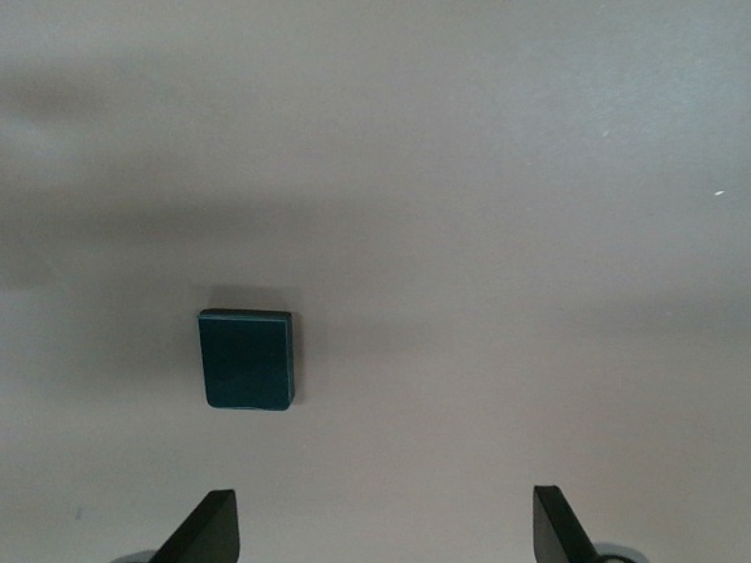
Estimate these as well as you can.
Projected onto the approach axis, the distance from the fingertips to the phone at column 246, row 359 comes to 24 cm.
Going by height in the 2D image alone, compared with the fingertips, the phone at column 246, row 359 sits higher.
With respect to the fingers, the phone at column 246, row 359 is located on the left.
